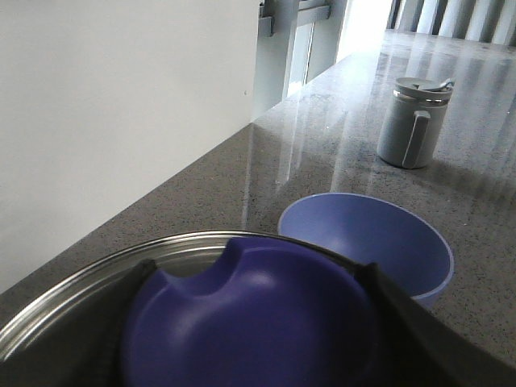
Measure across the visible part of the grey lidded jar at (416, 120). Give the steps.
True size ≈ 7.9 cm
Edges: (387, 111), (440, 127)
Size in pixels = √((440 − 387)² + (127 − 111)²) = 55 px
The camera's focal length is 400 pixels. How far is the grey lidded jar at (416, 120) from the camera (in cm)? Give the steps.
Depth = focal length × true size / size in pixels = 400 × 7.9 / 55 = 57.5 cm
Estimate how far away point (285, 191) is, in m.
0.530
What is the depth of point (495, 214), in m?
0.529
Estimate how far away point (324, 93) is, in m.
0.938
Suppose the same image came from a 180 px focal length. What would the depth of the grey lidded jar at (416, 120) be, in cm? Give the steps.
Depth = focal length × true size / size in pixels = 180 × 7.9 / 55 = 25.9 cm
